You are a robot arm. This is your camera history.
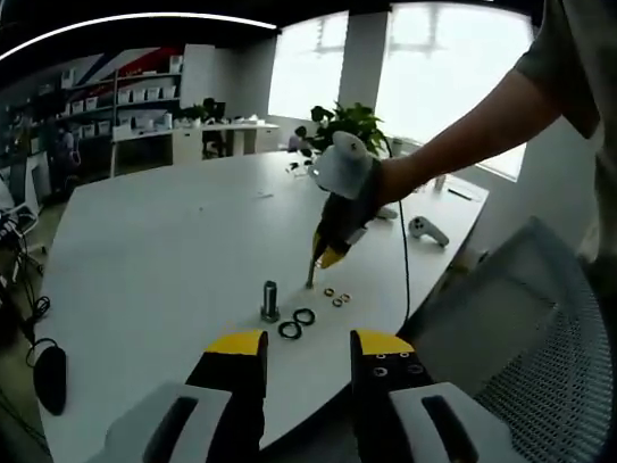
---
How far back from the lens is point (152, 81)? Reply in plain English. Looks like 3821 mm.
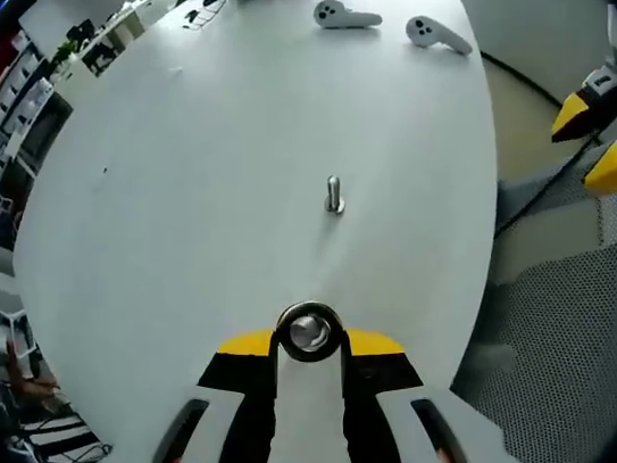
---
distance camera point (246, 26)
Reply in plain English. Around 396 mm.
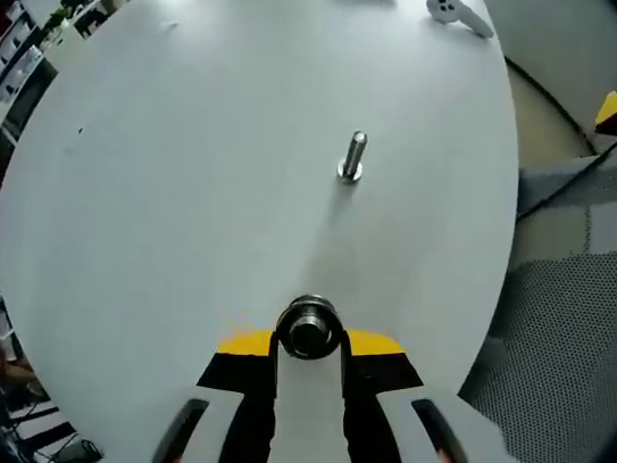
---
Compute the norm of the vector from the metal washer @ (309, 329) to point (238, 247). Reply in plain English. Best guess: 96 mm.
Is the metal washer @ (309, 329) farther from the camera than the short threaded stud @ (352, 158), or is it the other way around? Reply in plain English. The short threaded stud.
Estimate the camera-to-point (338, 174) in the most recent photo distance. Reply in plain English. It's 196 mm away.
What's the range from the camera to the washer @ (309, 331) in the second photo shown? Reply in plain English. The depth is 125 mm.
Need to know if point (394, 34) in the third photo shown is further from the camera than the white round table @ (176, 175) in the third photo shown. Yes
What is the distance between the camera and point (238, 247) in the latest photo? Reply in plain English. 188 mm.
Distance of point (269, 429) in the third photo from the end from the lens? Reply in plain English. The camera is 203 mm from point (269, 429) in the third photo from the end.
